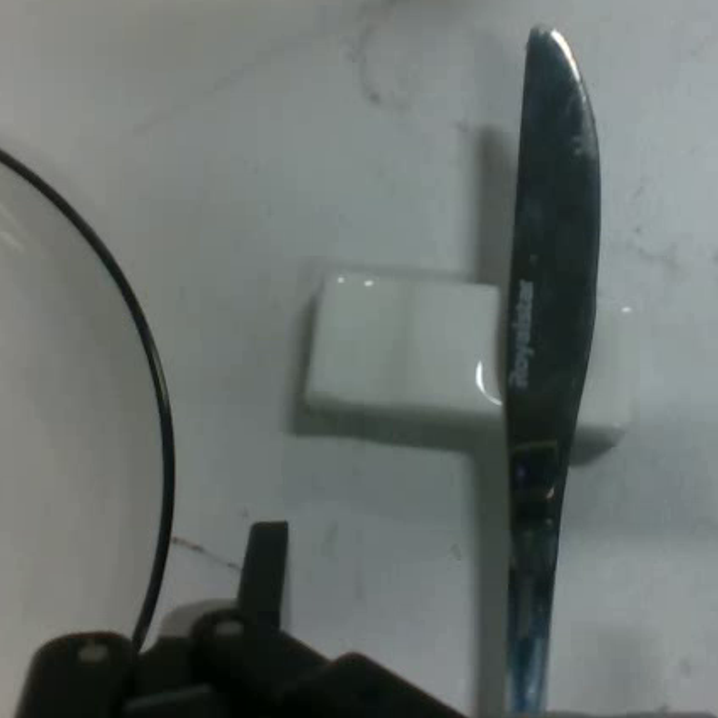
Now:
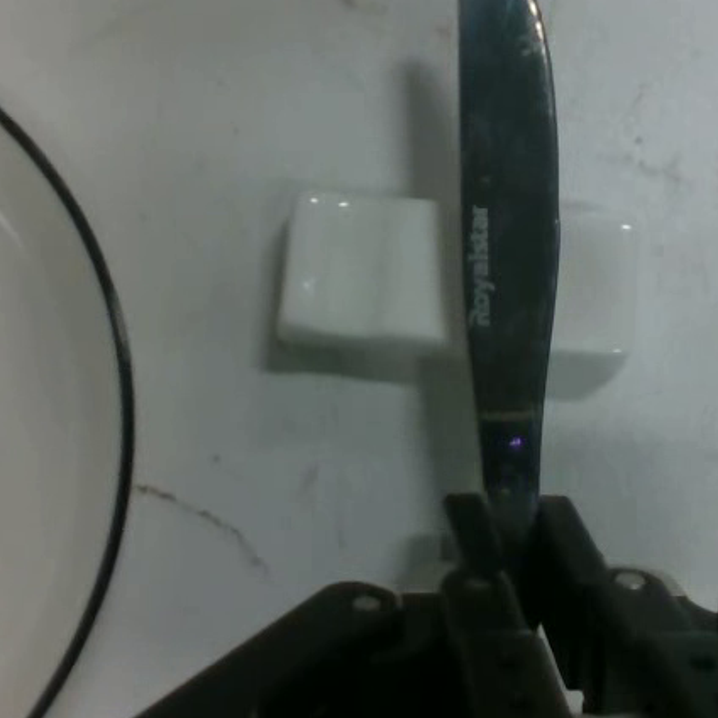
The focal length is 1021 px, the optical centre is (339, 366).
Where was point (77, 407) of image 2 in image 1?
[118, 464]
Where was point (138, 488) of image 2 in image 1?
[172, 541]
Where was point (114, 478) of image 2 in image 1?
[151, 531]
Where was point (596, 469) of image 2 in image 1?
[598, 532]
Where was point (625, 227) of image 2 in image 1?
[626, 309]
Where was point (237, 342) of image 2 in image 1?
[267, 407]
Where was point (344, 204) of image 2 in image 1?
[369, 283]
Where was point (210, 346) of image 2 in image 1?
[242, 410]
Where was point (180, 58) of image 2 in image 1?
[220, 146]
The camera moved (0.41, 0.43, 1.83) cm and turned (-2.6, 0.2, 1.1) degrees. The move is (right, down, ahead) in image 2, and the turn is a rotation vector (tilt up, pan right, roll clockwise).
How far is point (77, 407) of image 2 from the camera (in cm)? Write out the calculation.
Same point in image 1: (118, 464)
Lens distortion: small
With the camera's turn undone = (118, 464) rotated by (2.6, -0.2, -1.1) degrees = (116, 422)
Disparity in x = 116 - 77 = 39 px
Pixels from centre = 116 - 339 = -223 px
Depth = (focal length * move right - pixels from centre * move ahead) / disparity = (1021 * 0.41 - (-223) * 1.83) / 39 = (418.61 - (-408.09)) / 39 = 826.7 / 39 = 21.2 cm
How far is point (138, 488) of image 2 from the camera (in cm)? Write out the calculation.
Same point in image 1: (172, 541)
Lens distortion: small
With the camera's turn undone = (172, 541) rotated by (2.6, -0.2, -1.1) degrees = (172, 497)
Disparity in x = 172 - 138 = 34 px
Pixels from centre = 172 - 339 = -167 px
Depth = (focal length * move right - pixels from centre * move ahead) / disparity = (1021 * 0.41 - (-167) * 1.83) / 34 = (418.61 - (-305.61)) / 34 = 724.22 / 34 = 21.3 cm
